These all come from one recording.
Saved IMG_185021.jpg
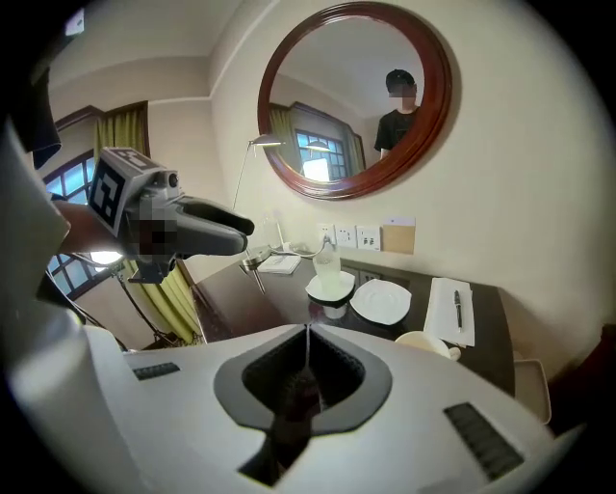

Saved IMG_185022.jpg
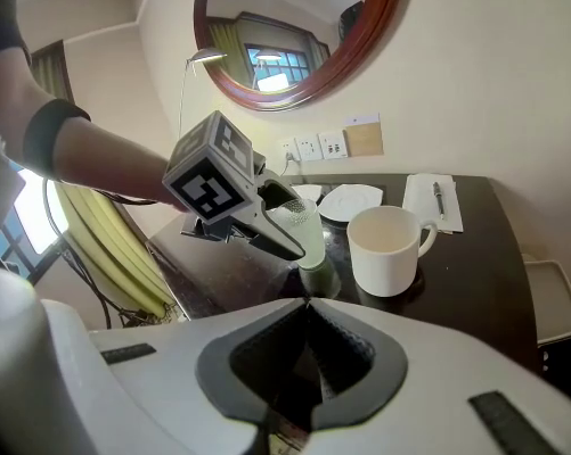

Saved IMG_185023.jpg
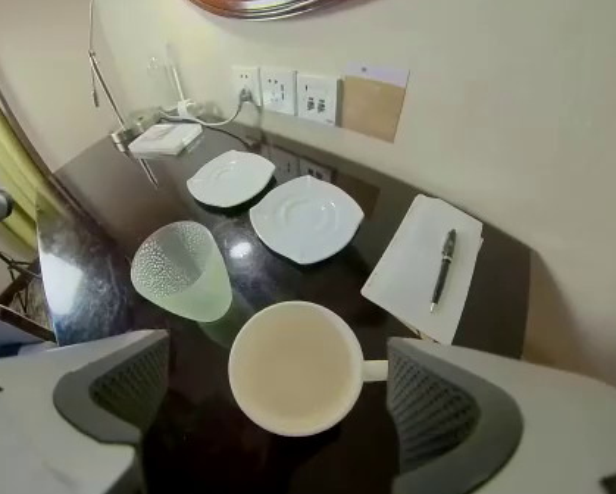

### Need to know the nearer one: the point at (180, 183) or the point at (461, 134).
The point at (461, 134).

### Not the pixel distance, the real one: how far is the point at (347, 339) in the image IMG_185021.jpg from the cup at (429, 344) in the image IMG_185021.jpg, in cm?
17.3 centimeters.

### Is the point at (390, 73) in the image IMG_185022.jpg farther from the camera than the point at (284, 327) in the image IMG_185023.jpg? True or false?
True.

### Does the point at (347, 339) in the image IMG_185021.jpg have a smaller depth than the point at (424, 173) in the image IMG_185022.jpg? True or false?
True.

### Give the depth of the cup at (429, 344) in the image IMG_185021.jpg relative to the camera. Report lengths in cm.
14.5 centimeters.

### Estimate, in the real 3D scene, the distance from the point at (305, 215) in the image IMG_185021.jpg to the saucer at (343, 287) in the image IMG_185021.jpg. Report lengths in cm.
38.8 centimeters.

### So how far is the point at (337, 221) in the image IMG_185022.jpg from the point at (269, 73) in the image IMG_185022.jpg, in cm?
52.3 centimeters.

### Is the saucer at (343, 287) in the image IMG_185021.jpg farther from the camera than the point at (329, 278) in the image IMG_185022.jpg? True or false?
True.

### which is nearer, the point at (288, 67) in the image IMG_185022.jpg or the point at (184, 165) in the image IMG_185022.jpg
The point at (184, 165) in the image IMG_185022.jpg.

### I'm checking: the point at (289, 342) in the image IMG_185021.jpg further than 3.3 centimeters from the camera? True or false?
True.

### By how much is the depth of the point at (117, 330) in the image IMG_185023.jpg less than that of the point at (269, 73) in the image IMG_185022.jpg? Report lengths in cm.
22.7 centimeters.

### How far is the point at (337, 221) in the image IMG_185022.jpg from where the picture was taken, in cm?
33.8 centimeters.

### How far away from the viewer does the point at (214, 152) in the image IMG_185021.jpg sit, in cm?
102.8 centimeters.

